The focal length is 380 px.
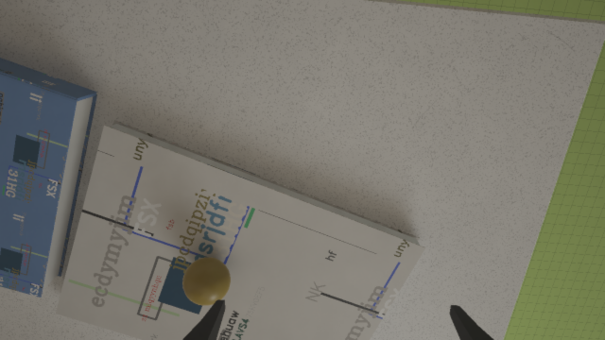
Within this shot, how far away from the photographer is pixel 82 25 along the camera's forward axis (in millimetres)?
232

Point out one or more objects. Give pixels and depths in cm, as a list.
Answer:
- book (234, 222): 26.2 cm
- ball (206, 280): 24.4 cm

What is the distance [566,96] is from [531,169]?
52 mm

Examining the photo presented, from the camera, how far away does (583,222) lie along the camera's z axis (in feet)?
4.002

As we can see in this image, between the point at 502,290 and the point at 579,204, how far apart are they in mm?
1143

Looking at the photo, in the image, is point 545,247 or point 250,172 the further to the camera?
point 545,247

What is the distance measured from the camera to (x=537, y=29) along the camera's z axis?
237 mm

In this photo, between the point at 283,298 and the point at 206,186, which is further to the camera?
the point at 283,298

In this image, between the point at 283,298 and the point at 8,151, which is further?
the point at 283,298

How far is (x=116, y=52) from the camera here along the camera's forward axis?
0.238 m

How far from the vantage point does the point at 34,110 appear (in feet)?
0.733

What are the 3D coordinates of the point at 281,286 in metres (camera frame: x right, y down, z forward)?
(-0.016, 0.086, 0.281)

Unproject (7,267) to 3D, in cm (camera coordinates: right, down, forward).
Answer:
(-20.1, 6.6, 25.9)

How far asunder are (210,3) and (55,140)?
12.4 cm

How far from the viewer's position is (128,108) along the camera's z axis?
0.249 metres

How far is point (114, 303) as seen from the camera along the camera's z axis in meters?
0.283

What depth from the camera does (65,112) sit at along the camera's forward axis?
22.4 cm

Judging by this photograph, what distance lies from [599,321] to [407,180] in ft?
5.108
